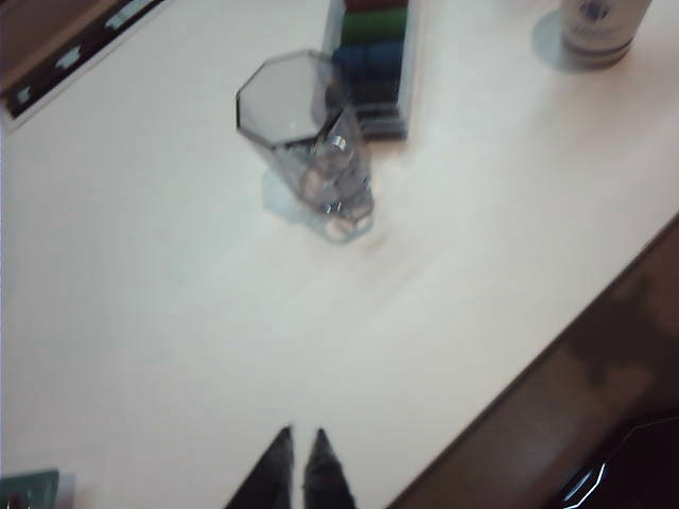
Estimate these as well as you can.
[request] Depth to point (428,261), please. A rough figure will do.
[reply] ~0.35 m
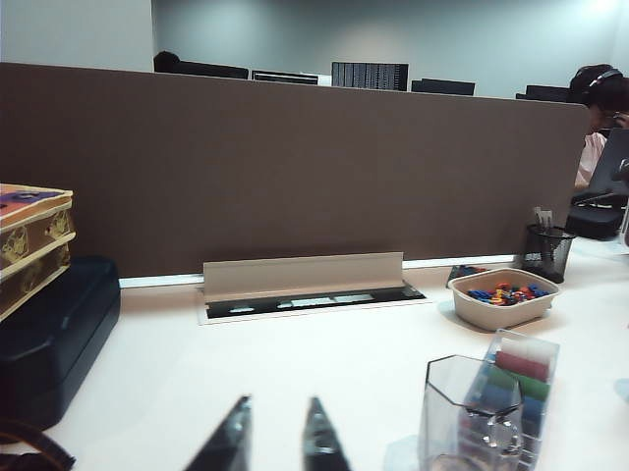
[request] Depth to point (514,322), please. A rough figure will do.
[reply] ~0.69 m
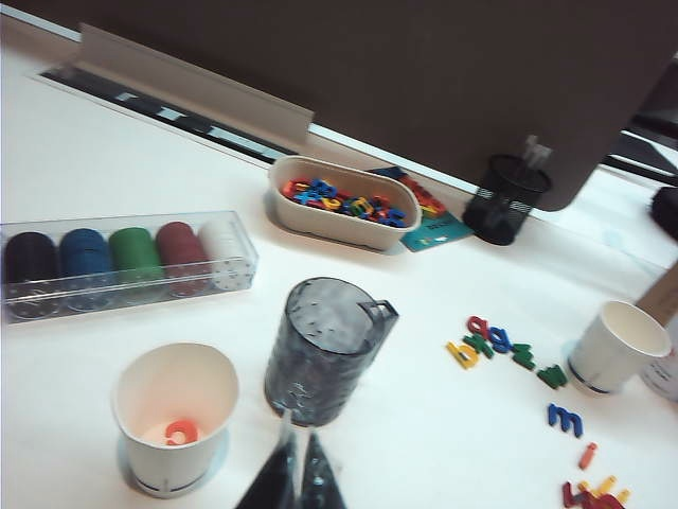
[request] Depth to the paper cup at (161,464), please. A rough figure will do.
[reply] ~0.28 m
